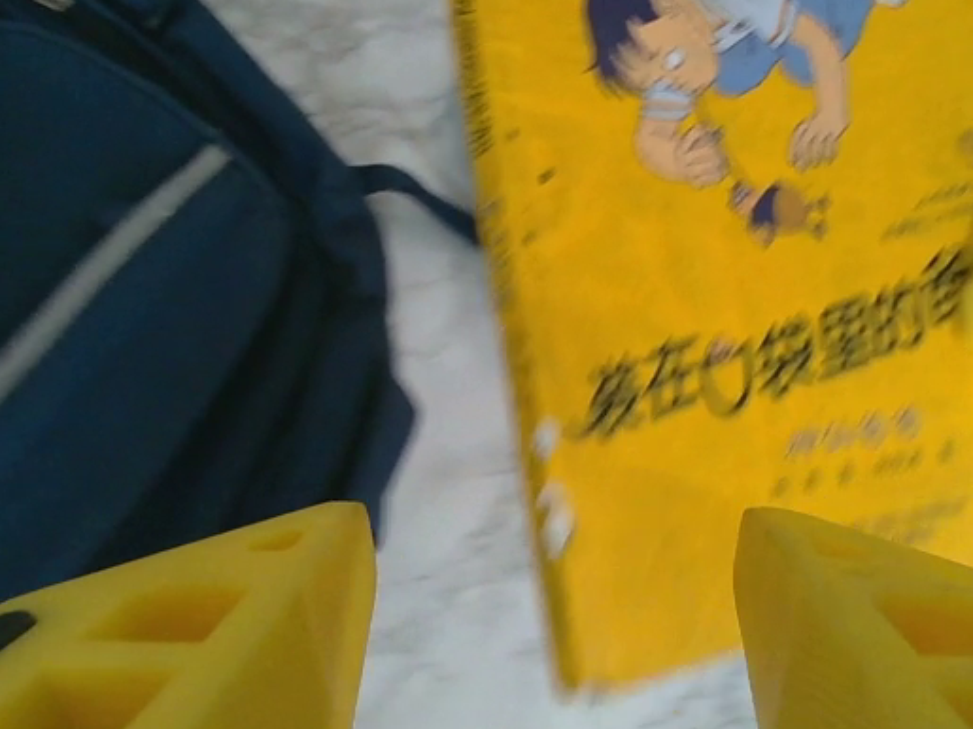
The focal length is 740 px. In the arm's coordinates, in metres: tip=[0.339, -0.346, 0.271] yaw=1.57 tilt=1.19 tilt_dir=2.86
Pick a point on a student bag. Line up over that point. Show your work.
Student bag: pixel (119, 299)
Where the gripper would land: (207, 685)
Gap right in the image ≈ -0.063 m
Gap up in the image ≈ 0.121 m
Image right, in the arm's axes = (cos(yaw), sin(yaw)) = (cos(1.57), sin(1.57)) = (0.001, 1.000)
Image up, in the arm's axes = (-sin(yaw), cos(yaw)) = (-1.000, 0.001)
Move = gap right * image right + gap up * image up = -0.063 * (0.001, 1.000) + 0.121 * (-1.000, 0.001) = (-0.121, -0.063) m
Target = tip + move = (0.339, -0.346) + (-0.121, -0.063) = (0.218, -0.409) m
Length of the move = sqrt((-0.121)^2 + (-0.063)^2) = 0.136 m
Lined up to begin with (within 0.02 m)? 0.136 >= 0.02, so no
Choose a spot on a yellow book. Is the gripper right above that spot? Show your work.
Yellow book: pixel (760, 261)
Where the gripper would land: (207, 685)
Gap right in the image ≈ 0.062 m
Gap up in the image ≈ 0.079 m
Image right, in the arm's axes = (cos(yaw), sin(yaw)) = (cos(1.57), sin(1.57)) = (0.001, 1.000)
Image up, in the arm's axes = (-sin(yaw), cos(yaw)) = (-1.000, 0.001)
Move = gap right * image right + gap up * image up = 0.062 * (0.001, 1.000) + 0.079 * (-1.000, 0.001) = (-0.079, 0.062) m
Target = tip + move = (0.339, -0.346) + (-0.079, 0.062) = (0.260, -0.284) m
Length of the move = sqrt((-0.079)^2 + 0.062^2) = 0.100 m
Lined up (within 0.02 m)? 0.100 >= 0.02, so no
